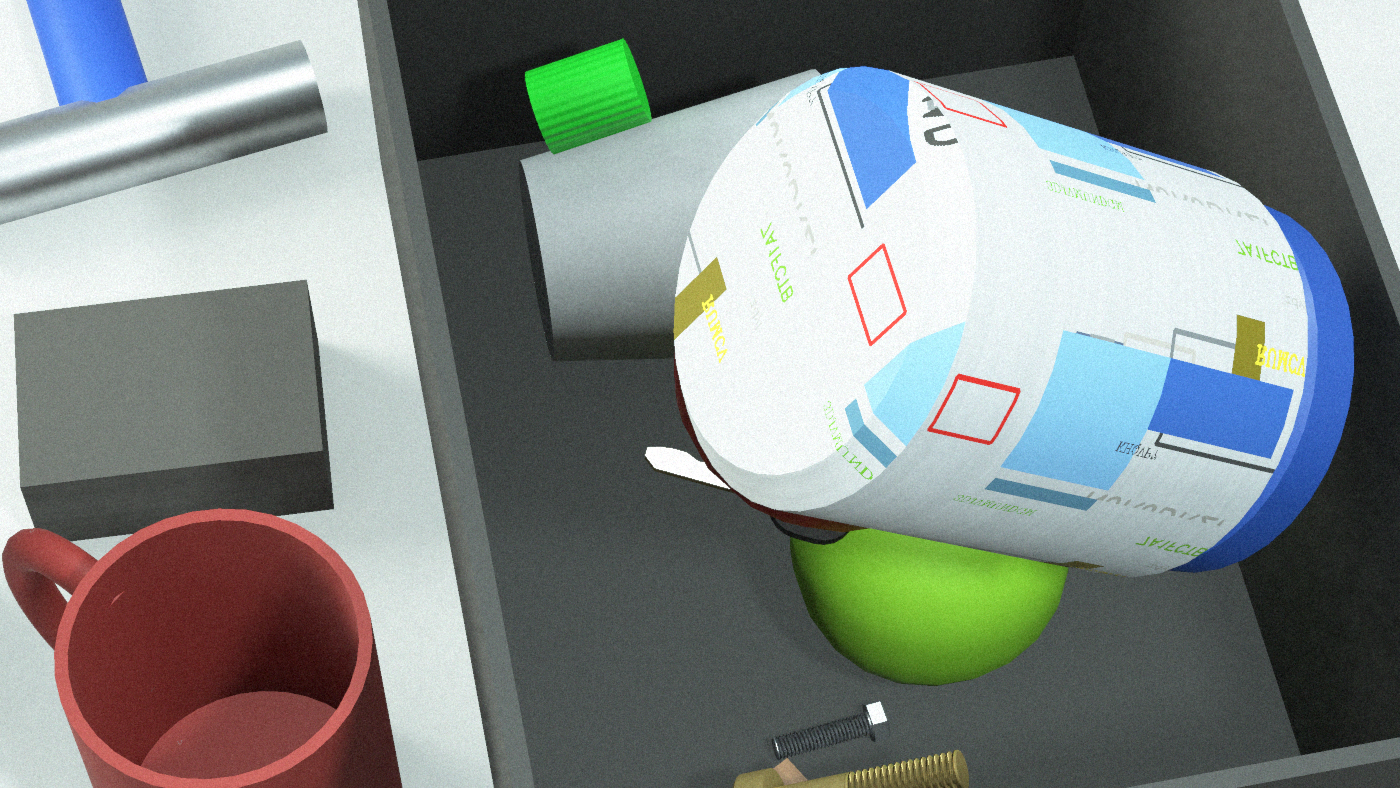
Going straight from pixel (1012,122) to the jar at (1006,334) covers 4.8 cm.
The jar at (1006,334) sits 59.9 cm from the camera.
The distance between the lens and the block at (171,409) is 82.9 cm.
The camera sees the bolt at (836,732) at a depth of 80.4 cm.
The z-distance from the camera to the mug at (211,655) is 79.5 cm.
In camera coordinates, pixel (701,82) has a depth of 89.7 cm.
The camera sees pixel (329,461) at a depth of 85.4 cm.
